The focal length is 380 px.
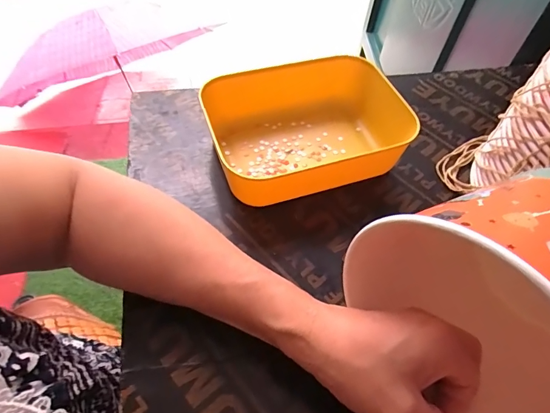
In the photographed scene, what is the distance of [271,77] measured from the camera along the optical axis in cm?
40.2

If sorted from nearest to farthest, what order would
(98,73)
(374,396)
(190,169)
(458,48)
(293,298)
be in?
(374,396), (293,298), (190,169), (458,48), (98,73)

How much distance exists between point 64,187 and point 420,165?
1.103ft

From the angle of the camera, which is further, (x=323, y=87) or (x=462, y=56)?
(x=462, y=56)

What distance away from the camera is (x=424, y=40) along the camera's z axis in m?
0.832

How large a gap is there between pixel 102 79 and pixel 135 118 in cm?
214.3

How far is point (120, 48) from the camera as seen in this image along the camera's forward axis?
1331mm

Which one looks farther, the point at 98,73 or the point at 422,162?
the point at 98,73

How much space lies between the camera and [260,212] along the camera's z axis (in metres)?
0.359

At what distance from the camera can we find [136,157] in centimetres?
38.9

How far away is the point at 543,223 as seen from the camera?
186 mm

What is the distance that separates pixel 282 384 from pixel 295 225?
0.453 feet

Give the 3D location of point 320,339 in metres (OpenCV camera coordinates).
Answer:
(0.027, 0.079, 0.224)

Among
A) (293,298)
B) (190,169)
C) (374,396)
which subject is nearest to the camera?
(374,396)

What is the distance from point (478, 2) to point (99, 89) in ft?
6.920

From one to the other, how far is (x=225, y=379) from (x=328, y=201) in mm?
183

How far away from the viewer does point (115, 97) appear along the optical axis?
2014mm

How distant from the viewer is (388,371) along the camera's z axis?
21.3cm

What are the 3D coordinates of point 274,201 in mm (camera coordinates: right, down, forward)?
(-1, -4, 354)

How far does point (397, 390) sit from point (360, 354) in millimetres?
27

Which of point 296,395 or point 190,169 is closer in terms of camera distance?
point 296,395

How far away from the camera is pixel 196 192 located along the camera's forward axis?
0.368 meters

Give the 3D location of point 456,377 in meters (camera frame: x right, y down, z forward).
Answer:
(0.110, 0.103, 0.228)
